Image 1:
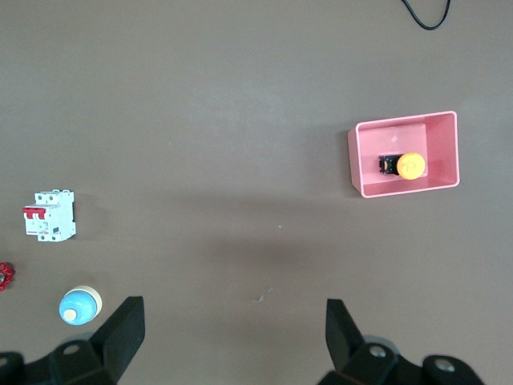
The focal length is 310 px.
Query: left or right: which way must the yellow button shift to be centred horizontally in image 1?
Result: left
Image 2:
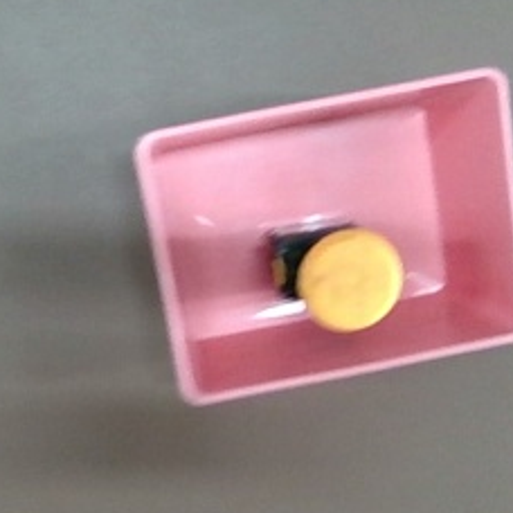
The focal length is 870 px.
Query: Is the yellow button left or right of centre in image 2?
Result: right
